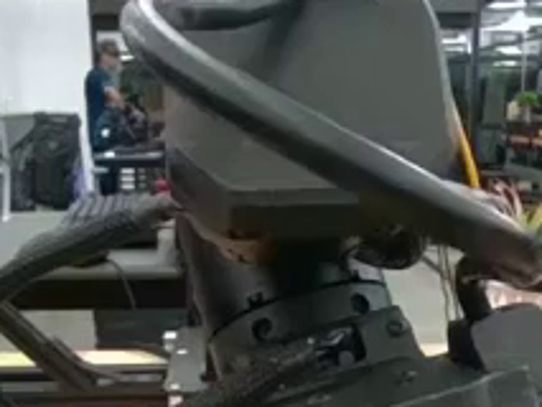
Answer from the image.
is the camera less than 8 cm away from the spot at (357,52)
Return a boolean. False
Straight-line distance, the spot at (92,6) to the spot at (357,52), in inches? 210.0 in
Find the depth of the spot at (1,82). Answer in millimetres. 5407 mm
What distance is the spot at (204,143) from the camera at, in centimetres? 18.6 cm
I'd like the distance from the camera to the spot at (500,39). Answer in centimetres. 558.2 cm
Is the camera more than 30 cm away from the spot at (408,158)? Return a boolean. False
